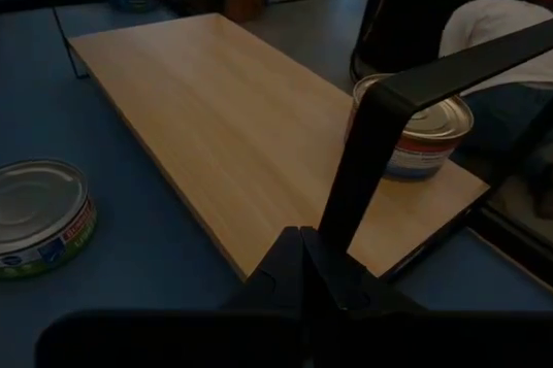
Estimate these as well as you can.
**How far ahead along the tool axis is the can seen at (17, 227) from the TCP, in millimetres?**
About 88 mm, forward only.

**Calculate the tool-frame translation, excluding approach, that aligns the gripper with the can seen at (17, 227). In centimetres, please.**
Move 16.4 cm to the left and 4.2 cm down.

